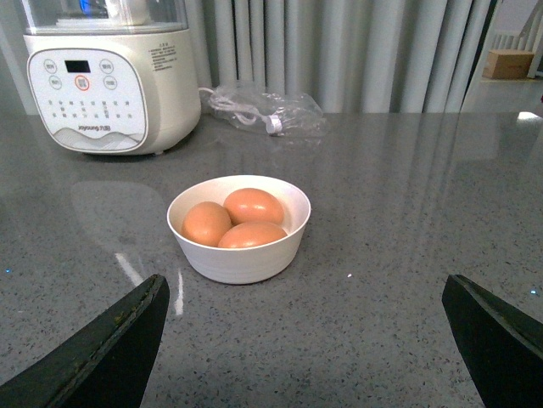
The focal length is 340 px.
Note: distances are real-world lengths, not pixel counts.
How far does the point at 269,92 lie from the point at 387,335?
583mm

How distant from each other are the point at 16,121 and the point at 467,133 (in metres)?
0.87

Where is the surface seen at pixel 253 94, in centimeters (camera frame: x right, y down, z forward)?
(-3.5, -21.0, 62.6)

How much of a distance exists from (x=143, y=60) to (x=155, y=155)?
14.0cm

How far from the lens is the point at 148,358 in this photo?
0.09 meters

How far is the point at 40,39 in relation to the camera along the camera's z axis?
1.322ft

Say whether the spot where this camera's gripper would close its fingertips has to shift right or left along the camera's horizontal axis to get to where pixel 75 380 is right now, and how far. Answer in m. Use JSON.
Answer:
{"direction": "left", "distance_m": 0.044}

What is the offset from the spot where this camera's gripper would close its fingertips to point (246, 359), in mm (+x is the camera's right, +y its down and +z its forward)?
(-24, 73, 112)

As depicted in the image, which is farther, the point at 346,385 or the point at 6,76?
the point at 6,76

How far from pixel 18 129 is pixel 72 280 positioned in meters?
0.53

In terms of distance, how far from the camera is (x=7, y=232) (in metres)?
0.34

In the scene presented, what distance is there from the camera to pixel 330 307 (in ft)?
0.81

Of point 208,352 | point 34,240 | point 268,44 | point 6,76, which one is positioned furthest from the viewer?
point 6,76

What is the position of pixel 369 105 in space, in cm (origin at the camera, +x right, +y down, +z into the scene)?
(20.9, -22.0, 72.4)

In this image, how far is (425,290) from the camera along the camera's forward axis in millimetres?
262

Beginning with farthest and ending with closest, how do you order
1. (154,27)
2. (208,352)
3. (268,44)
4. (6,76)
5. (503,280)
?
(6,76)
(268,44)
(154,27)
(503,280)
(208,352)

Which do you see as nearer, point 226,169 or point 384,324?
point 384,324

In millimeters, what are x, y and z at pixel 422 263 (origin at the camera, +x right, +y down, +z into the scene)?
(129, 48, 289)

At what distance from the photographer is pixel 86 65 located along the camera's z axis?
1.327ft

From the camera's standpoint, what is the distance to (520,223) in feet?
1.12

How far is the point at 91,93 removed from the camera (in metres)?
0.42

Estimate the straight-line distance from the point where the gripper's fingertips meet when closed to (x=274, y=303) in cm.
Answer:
16.0

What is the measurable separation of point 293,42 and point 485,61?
396 millimetres

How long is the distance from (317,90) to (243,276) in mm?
572

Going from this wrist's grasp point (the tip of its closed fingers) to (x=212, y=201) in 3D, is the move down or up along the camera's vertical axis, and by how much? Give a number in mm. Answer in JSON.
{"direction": "up", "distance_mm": 29}

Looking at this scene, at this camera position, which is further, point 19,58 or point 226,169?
point 19,58

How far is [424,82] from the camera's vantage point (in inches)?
27.26
